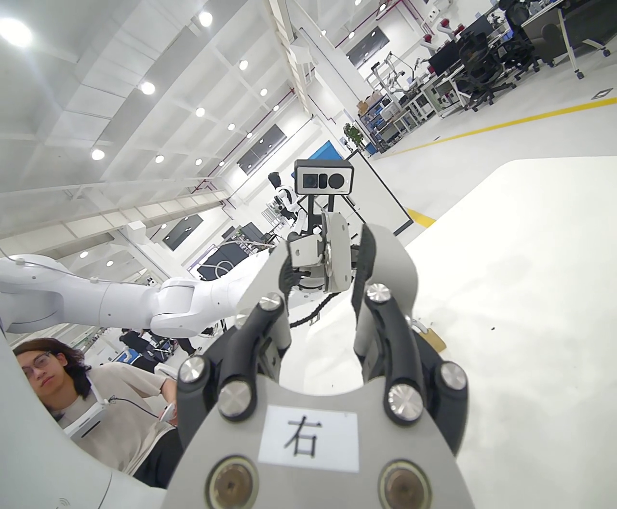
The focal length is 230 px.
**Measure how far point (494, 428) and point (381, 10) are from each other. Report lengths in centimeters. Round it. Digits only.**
798

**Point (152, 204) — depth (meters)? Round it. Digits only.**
5.62

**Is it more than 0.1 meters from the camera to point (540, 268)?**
yes

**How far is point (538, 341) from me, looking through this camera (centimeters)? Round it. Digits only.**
20

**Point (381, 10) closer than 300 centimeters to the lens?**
no

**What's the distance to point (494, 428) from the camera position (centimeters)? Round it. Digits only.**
18

